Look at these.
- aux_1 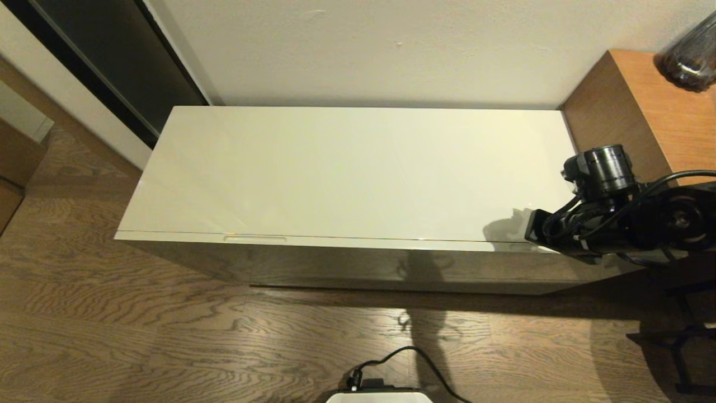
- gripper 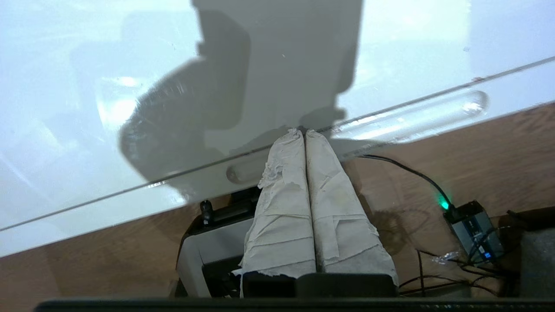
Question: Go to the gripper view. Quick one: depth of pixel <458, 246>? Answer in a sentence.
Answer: Pixel <458, 246> sits about 895 mm away.

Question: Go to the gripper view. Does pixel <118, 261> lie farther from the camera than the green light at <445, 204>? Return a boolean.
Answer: True

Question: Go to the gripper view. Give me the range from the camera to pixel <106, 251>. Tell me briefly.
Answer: 1047 mm or so.

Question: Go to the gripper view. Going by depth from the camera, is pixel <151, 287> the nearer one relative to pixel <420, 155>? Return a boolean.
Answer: False

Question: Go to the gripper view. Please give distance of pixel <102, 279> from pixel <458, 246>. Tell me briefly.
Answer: Around 1331 mm.

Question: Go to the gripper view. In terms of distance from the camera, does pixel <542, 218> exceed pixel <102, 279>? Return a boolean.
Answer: False

